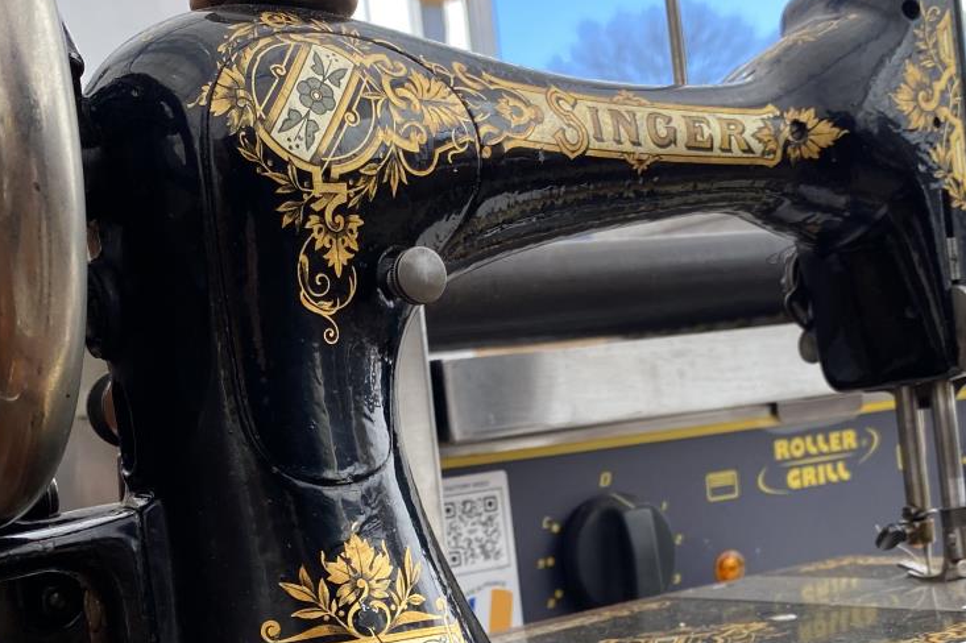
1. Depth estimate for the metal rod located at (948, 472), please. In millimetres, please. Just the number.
672
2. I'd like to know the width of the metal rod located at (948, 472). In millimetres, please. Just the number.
8
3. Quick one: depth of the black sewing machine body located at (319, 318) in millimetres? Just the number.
522
